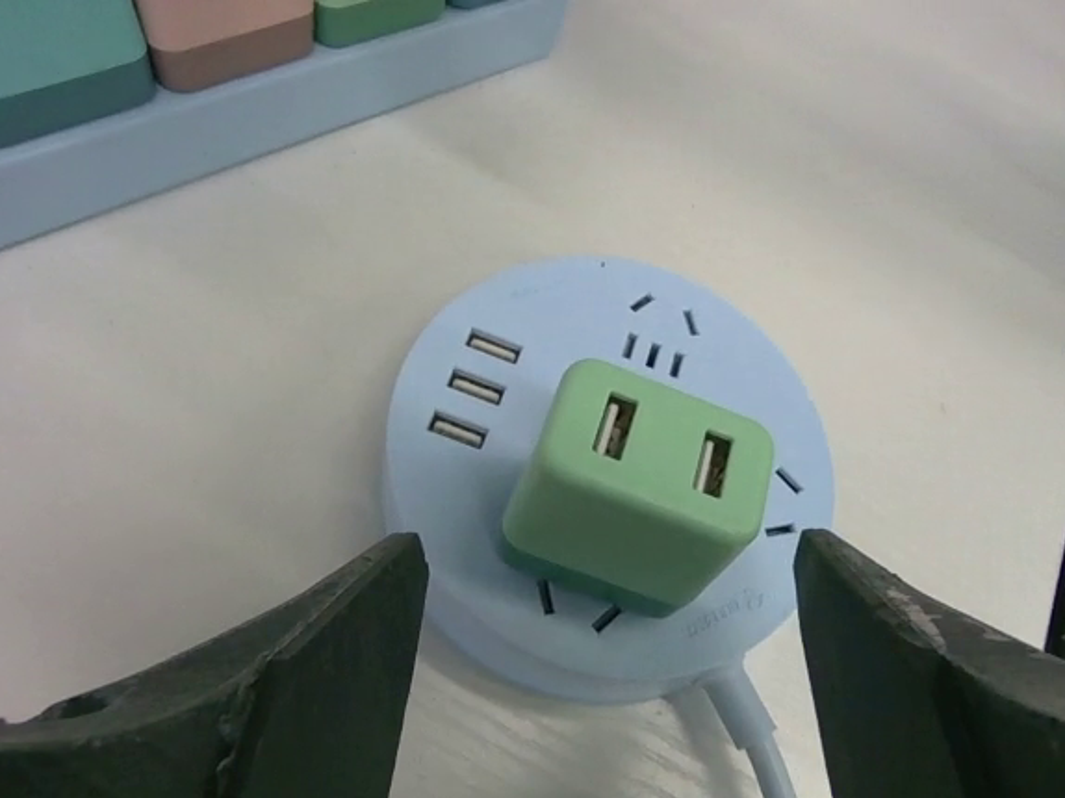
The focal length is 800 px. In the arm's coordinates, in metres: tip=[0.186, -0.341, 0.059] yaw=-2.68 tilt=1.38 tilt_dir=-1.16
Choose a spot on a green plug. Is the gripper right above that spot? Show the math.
Green plug: at (639, 500)
Spot straight below the gripper: (610, 548)
Error right in the picture ≈ 0.000 m
Error up in the picture ≈ -0.001 m
Picture right, in the arm's axes = (cos(yaw), sin(yaw)) = (cos(-2.68), sin(-2.68)) = (-0.895, -0.445)
Picture up, in the arm's axes = (-sin(yaw), cos(yaw)) = (0.445, -0.895)
Move = error right × picture right + error up × picture up = 0.000 × (-0.895, -0.445) + (-0.001) × (0.445, -0.895) = (0.000, 0.001) m
Target = tip + move = (0.186, -0.341) + (0.000, 0.001) = (0.186, -0.340) m
Length of the move = √(0.000² + 0.001²) = 0.001 m
Lined up (within 0.02 m)? 0.001 < 0.02, so yes
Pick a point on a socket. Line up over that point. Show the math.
Socket: at (566, 310)
Spot straight below the gripper: (610, 548)
Error right in the picture ≈ -0.006 m
Error up in the picture ≈ 0.068 m
Picture right, in the arm's axes = (cos(yaw), sin(yaw)) = (cos(-2.68), sin(-2.68)) = (-0.895, -0.445)
Picture up, in the arm's axes = (-sin(yaw), cos(yaw)) = (0.445, -0.895)
Move = error right × picture right + error up × picture up = -0.006 × (-0.895, -0.445) + 0.068 × (0.445, -0.895) = (0.036, -0.058) m
Target = tip + move = (0.186, -0.341) + (0.036, -0.058) = (0.222, -0.399) m
Length of the move = √(0.036² + (-0.058)²) = 0.068 m
Lined up already (within 0.02 m)? 0.068 ≥ 0.02, so no
